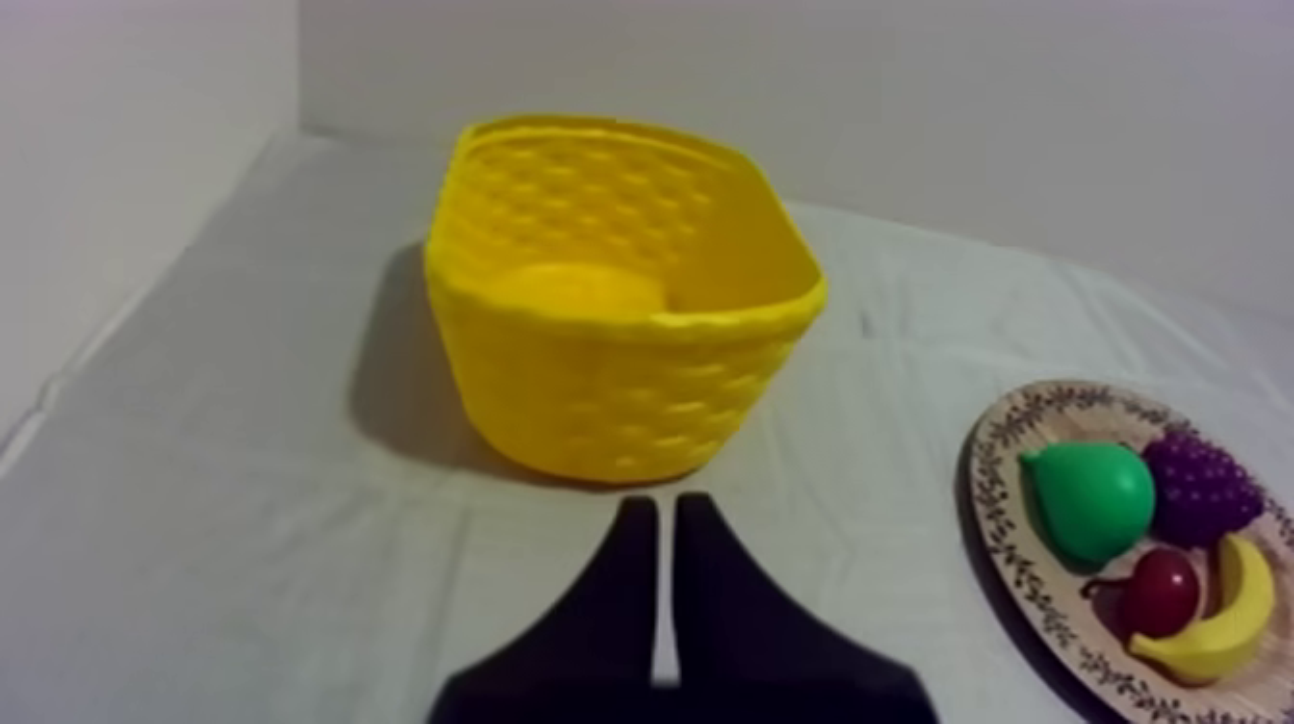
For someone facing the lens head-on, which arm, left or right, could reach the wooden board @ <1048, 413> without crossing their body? left
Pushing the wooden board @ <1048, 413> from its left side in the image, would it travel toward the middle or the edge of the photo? the edge
